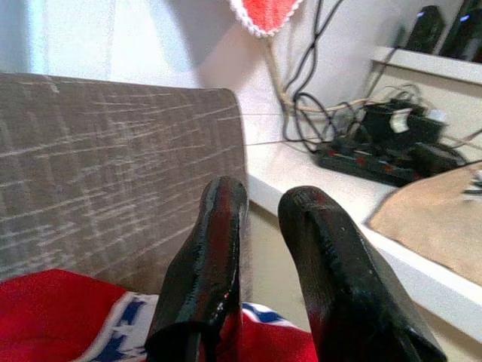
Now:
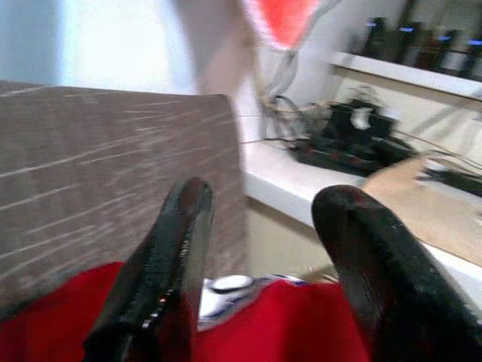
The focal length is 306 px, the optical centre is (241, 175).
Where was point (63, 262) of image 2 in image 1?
[6, 263]
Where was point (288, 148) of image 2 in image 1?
[309, 151]
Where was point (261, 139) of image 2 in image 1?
[282, 140]
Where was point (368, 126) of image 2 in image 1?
[406, 129]
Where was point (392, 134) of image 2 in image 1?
[438, 139]
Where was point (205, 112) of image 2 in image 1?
[199, 107]
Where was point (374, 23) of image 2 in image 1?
[422, 12]
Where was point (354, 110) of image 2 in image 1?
[393, 111]
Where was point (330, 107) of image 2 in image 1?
[363, 107]
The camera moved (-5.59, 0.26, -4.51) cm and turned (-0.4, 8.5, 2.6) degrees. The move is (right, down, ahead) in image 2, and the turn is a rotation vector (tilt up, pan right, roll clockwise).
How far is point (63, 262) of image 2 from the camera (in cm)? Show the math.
In image 1: (6, 263)
Lens distortion: small
Corrected for the turn = (6, 263) rotated by (0.4, -8.5, -2.6) degrees = (-70, 286)
Shift in x = -70 - 63 = -133 px
Pixels from centre = -70 - 241 = -311 px
Depth = (focal length * move right - pixels from centre * move ahead) / shift = (306 * (-5.59) - (-311) * (-4.51)) / (-133) = (-1710.54 - 1402.61) / (-133) = -3113.15 / (-133) = 23.4 cm
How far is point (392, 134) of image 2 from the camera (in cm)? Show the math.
In image 1: (438, 139)
Lens distortion: small
Corrected for the turn = (438, 139) rotated by (0.4, -8.5, -2.6) degrees = (377, 132)
Shift in x = 377 - 392 = -15 px
Pixels from centre = 377 - 241 = 136 px
Depth = (focal length * move right - pixels from centre * move ahead) / shift = (306 * (-5.59) - 136 * (-4.51)) / (-15) = (-1710.54 - (-613.36)) / (-15) = -1097.18 / (-15) = 73.1 cm
